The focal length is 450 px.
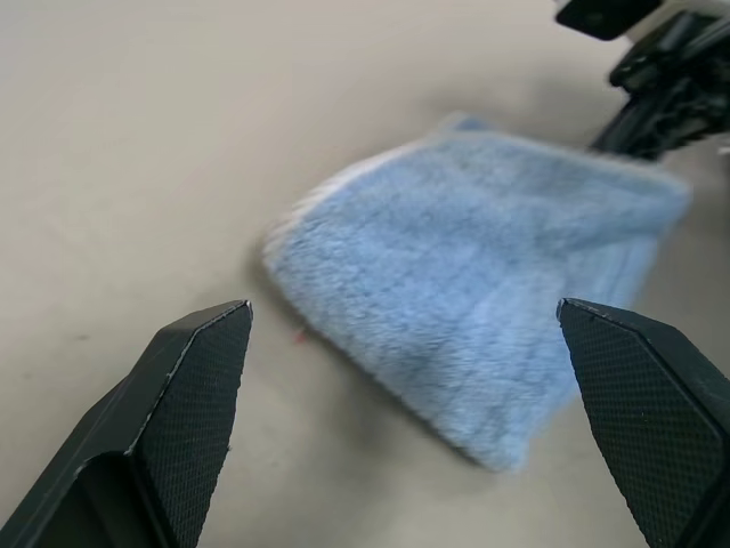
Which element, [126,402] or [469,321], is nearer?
[126,402]

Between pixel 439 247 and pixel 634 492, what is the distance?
3.89 inches

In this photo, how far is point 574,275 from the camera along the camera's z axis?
172 mm

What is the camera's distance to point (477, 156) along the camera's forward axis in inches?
7.27

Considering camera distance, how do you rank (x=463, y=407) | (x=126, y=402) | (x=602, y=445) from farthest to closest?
(x=463, y=407) → (x=602, y=445) → (x=126, y=402)

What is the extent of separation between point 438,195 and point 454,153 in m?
0.029

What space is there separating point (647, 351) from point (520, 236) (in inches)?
4.16

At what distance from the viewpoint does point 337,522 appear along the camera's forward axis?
0.117 meters

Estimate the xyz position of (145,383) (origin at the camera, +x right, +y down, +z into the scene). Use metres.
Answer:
(-0.032, 0.015, 0.064)

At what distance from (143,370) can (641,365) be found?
0.253ft

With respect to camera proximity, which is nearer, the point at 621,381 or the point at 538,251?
the point at 621,381

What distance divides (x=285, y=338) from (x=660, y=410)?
0.108 meters

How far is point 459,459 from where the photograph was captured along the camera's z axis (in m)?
0.134

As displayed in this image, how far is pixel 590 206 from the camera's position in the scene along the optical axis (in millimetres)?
184

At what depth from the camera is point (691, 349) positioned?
71 mm

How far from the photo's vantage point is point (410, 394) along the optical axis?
0.137m

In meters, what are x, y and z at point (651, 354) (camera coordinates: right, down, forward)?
(0.045, 0.012, 0.069)

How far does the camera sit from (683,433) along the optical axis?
0.062 meters

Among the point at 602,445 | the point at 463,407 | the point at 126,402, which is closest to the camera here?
the point at 126,402

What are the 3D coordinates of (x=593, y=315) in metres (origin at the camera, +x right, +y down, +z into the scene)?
(0.045, 0.008, 0.088)

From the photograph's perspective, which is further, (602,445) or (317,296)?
(317,296)

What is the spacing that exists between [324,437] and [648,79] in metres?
0.204

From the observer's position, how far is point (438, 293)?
0.151m
